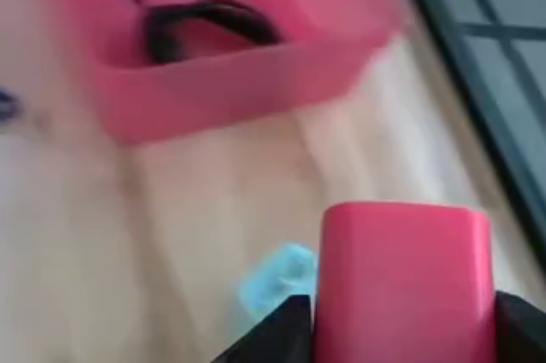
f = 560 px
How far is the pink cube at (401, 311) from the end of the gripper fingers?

Distance is 1.7 cm.

